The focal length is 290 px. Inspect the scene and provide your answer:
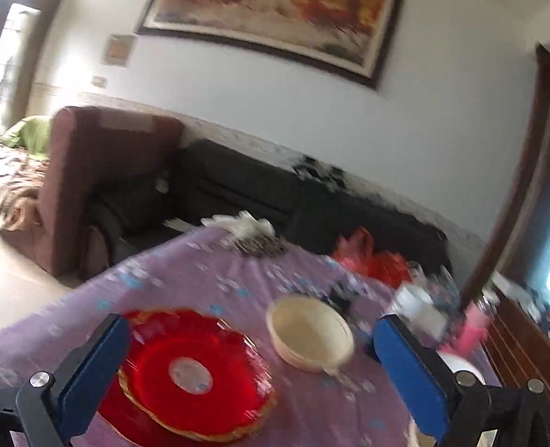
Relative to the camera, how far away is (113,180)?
137.8 centimetres

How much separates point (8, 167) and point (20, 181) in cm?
32.2

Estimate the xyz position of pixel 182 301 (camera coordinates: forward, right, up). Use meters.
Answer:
(0.432, -0.146, -0.124)

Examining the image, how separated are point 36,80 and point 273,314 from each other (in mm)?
3469

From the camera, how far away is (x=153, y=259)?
49.5 cm

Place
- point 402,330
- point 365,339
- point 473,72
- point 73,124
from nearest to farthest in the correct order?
1. point 402,330
2. point 365,339
3. point 73,124
4. point 473,72

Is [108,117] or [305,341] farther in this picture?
[108,117]

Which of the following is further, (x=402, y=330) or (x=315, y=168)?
(x=315, y=168)

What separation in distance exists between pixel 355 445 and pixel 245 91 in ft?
6.390

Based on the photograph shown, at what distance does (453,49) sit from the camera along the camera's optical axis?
1471mm

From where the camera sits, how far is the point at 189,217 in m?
1.658

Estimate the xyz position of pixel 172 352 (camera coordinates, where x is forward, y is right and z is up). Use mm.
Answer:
(274, -107, -138)

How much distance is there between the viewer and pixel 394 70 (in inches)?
63.00

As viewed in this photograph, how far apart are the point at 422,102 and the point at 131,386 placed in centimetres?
202.6

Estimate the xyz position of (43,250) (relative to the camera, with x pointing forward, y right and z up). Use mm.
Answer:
(1171, -1224, -137)

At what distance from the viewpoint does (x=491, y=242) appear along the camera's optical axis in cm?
146.3

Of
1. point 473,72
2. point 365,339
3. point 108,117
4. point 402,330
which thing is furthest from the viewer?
point 473,72

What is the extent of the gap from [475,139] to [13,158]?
130.75 inches

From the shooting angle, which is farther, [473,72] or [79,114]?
[473,72]

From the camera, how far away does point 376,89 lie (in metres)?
1.654

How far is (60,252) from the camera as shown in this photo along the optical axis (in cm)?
120.7

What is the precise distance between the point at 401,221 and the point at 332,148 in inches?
24.57

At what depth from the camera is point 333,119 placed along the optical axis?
175.0cm
